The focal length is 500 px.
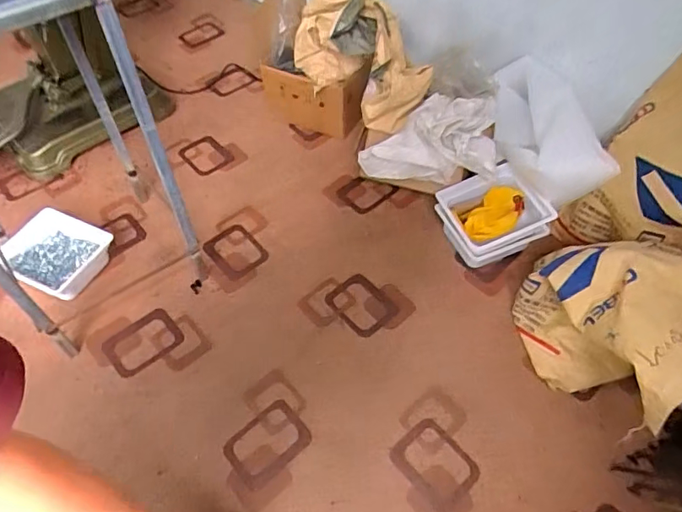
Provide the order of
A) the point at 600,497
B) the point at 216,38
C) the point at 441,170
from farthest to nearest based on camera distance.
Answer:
the point at 216,38 > the point at 441,170 > the point at 600,497

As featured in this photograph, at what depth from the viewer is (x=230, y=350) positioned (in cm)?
132.4

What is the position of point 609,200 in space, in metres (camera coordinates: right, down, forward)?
(0.715, -0.147, 1.320)

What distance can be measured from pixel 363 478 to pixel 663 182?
3.326ft

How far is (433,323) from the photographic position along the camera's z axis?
53.85 inches

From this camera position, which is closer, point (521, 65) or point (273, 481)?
point (273, 481)

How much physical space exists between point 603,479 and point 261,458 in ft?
2.568

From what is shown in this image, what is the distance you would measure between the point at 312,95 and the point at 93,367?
3.531 feet

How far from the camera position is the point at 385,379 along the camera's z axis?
127.1 cm

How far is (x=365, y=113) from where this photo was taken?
4.692ft

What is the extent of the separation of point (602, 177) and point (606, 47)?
382mm

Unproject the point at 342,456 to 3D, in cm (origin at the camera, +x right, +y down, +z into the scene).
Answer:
(0.3, 47.2, 116.9)

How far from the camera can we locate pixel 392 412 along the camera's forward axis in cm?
121.6

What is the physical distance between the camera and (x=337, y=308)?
1.398 metres

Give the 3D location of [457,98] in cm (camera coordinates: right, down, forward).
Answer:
(33.8, -45.5, 143.4)

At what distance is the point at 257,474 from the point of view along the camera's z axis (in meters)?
1.144

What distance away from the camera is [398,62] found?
4.533 ft

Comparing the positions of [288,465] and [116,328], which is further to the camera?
[116,328]

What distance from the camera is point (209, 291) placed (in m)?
1.450

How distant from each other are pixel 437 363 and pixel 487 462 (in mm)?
258

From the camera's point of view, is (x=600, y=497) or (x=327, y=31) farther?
(x=327, y=31)

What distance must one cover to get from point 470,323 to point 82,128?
1449mm

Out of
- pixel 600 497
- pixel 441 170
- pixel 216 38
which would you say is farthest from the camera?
pixel 216 38
